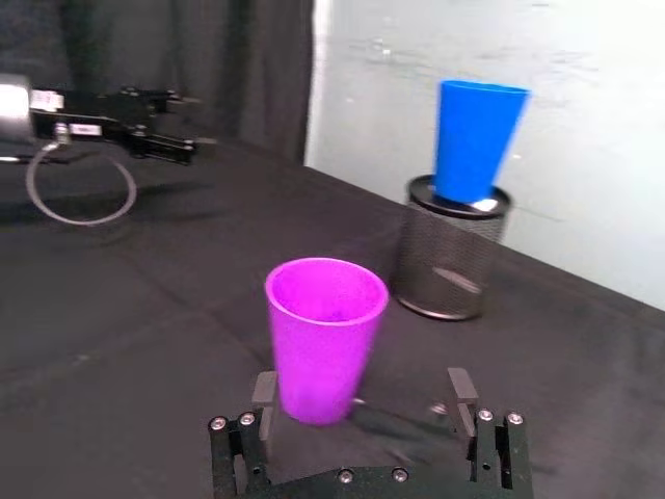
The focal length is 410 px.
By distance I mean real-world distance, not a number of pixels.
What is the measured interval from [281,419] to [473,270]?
184mm

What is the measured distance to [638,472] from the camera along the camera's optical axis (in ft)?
0.76

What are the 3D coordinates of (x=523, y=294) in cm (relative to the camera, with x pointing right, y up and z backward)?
(18.4, -4.3, -39.1)

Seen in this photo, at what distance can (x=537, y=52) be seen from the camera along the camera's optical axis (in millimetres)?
667

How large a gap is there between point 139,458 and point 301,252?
0.820 feet

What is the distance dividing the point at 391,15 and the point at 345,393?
82.8 centimetres

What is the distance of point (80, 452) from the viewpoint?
0.21 meters

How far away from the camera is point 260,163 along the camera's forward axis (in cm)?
68.0

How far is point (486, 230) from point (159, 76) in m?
0.76

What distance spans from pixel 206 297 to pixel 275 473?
0.16 meters

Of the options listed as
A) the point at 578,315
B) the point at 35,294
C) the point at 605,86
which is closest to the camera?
the point at 35,294

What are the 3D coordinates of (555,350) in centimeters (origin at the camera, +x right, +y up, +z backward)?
(17.6, -7.9, -32.1)

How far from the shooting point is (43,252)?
1.212ft

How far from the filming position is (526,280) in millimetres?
419

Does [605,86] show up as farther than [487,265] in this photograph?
Yes

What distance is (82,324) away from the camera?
0.29m

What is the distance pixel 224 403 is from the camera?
0.24 metres

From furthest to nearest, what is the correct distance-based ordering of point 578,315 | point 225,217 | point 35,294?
1. point 225,217
2. point 578,315
3. point 35,294

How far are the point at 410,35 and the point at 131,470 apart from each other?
0.85 metres

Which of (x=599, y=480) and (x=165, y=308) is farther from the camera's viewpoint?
(x=165, y=308)

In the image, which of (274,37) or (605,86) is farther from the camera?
(274,37)

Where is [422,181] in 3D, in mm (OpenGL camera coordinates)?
(78, 60, -354)

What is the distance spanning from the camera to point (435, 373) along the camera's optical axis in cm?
28.5
